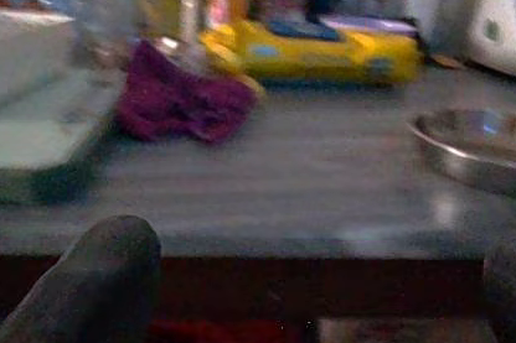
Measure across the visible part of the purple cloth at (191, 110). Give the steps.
Actual size: about 10.7 cm
Endpoints: (126, 83), (235, 129)
Size in the image = sqrt((235 - 126)^2 + (129 - 83)^2) = 118 px
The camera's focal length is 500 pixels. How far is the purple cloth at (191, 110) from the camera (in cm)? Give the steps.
Depth = focal length * actual size / size in the image = 500 * 10.7 / 118 = 45.3 cm
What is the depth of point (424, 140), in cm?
38.3
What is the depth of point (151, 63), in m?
0.449
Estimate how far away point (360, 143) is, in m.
0.442
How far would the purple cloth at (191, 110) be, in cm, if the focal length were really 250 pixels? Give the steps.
Depth = focal length * actual size / size in the image = 250 * 10.7 / 118 = 22.7 cm
